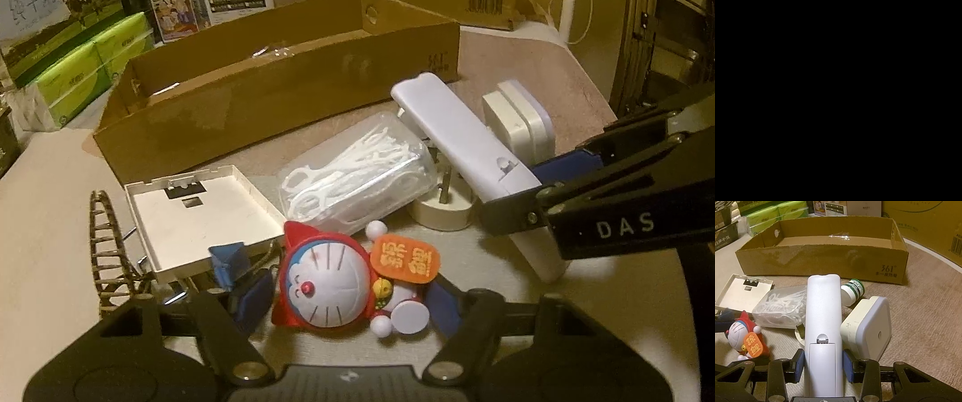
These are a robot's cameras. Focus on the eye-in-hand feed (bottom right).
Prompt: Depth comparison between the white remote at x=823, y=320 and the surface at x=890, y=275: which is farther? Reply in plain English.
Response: Probably the surface at x=890, y=275.

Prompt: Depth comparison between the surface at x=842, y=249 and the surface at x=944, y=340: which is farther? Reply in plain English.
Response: Probably the surface at x=842, y=249.

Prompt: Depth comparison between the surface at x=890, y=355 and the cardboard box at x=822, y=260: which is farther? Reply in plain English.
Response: Probably the cardboard box at x=822, y=260.

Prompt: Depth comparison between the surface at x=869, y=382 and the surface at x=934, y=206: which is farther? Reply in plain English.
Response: Probably the surface at x=934, y=206.

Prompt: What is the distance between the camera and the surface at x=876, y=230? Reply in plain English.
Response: 39.8 centimetres or so.

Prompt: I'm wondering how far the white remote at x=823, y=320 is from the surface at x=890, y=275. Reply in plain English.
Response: I'd say 16.6 centimetres.

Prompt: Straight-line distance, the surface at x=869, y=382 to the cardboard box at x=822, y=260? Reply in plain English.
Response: ~22.4 centimetres

